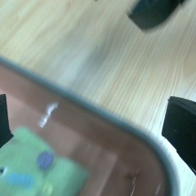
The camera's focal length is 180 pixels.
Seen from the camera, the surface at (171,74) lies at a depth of 26.0 cm.
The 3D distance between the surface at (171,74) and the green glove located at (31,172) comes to 21.5 cm.
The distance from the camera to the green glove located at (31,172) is 15.1 cm.
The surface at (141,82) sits 25.2 cm from the camera.
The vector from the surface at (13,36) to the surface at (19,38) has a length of 1.4 cm.
